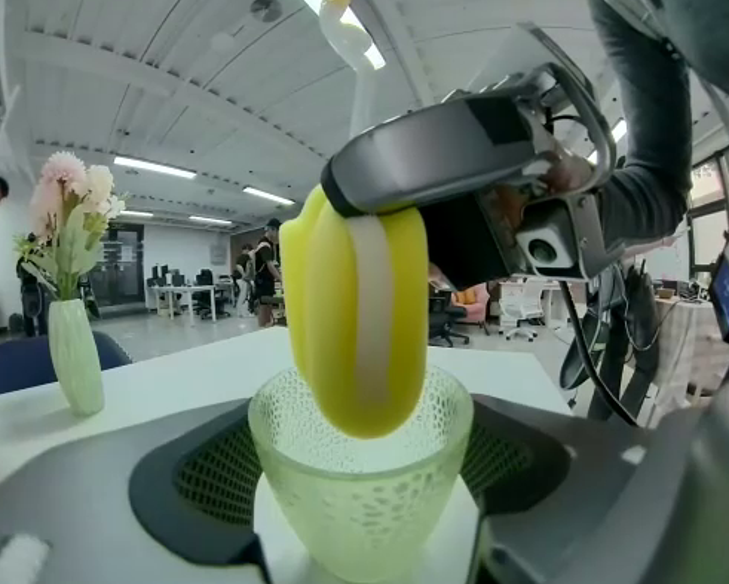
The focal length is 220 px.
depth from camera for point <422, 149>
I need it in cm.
7.3 centimeters.
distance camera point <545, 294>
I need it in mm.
3130 millimeters.
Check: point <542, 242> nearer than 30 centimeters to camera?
Yes.
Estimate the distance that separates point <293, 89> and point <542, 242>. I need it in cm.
280.2 centimeters.
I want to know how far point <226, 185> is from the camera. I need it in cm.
369.2 centimeters.
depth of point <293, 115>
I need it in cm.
219.5 centimeters.
